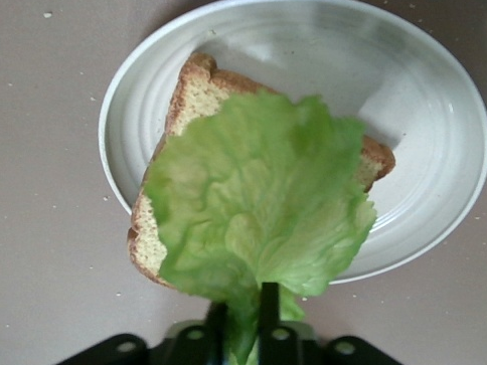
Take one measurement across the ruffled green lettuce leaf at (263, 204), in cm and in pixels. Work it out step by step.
Physical span ≈ 9.9 cm
Endpoints: (170, 284), (359, 122)
Span in pixels = √((359 - 170)² + (284 - 122)²) = 249 px
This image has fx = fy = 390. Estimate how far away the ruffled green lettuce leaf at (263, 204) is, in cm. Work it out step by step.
Depth = focal length · physical span / span in pixels = 390 · 9.9 / 249 = 15.5 cm
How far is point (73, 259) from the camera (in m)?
0.330
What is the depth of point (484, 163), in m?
0.188
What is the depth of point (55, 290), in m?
0.369
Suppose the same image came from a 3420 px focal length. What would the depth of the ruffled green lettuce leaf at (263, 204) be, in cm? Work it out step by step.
Depth = focal length · physical span / span in pixels = 3420 · 9.9 / 249 = 136.0 cm
